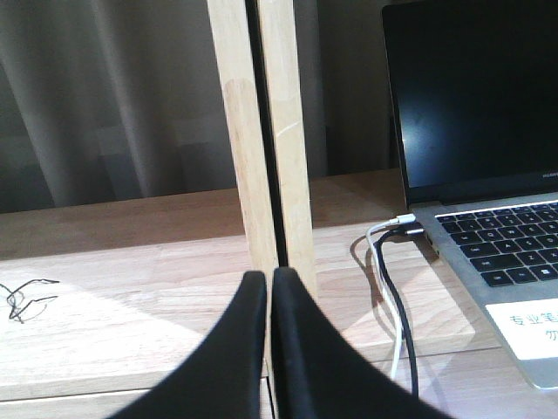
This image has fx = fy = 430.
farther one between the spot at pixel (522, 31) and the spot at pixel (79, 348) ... The spot at pixel (522, 31)
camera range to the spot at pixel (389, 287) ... 34.9 centimetres
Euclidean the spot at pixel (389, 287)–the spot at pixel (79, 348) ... 25.1 centimetres
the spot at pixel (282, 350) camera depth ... 8.3 centimetres
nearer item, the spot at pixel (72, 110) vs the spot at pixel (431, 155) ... The spot at pixel (431, 155)
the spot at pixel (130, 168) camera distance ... 66.2 centimetres
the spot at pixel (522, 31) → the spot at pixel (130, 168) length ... 53.7 centimetres
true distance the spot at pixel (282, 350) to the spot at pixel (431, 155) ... 42.1 centimetres
